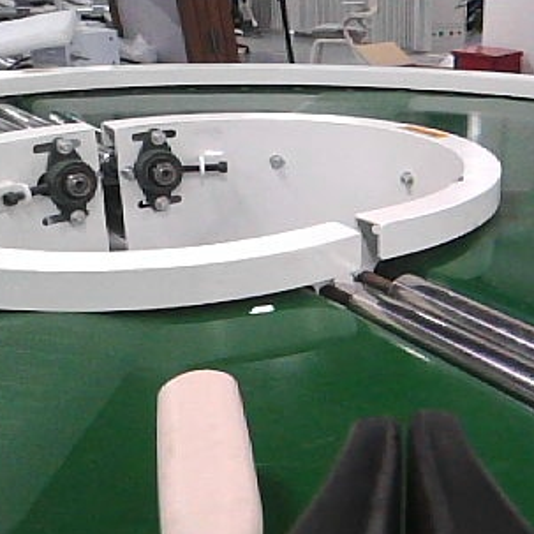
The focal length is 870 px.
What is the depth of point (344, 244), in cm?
68.4
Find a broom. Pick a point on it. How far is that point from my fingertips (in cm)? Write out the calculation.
Where the fingertips would meet: at (396, 478), depth: about 12.0 cm
Broom: at (207, 483), depth: about 33.5 cm
Forward = object depth - fingertip depth = 33.5 - 12.0 = 21.5 cm
Right of the fingertips: about -7.2 cm
Down from the fingertips: about 5.5 cm
Distance = sqrt(forward^2 + right^2 + down^2) = sqrt(21.5^2 + (-7.2)^2 + 5.5^2) = 23.3 cm
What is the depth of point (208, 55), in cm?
210.8
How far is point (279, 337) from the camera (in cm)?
59.7
